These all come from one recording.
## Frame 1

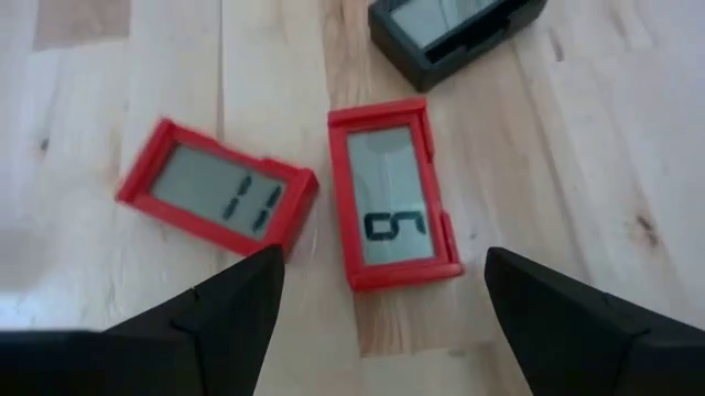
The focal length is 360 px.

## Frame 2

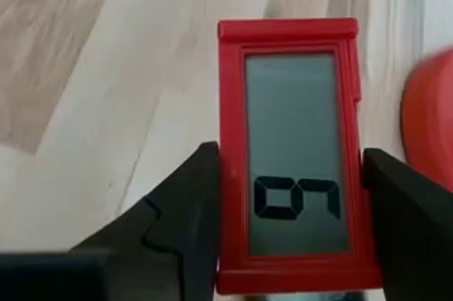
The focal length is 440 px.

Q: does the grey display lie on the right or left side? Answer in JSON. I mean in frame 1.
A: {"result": "left"}
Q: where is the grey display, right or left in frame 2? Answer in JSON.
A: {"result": "right"}
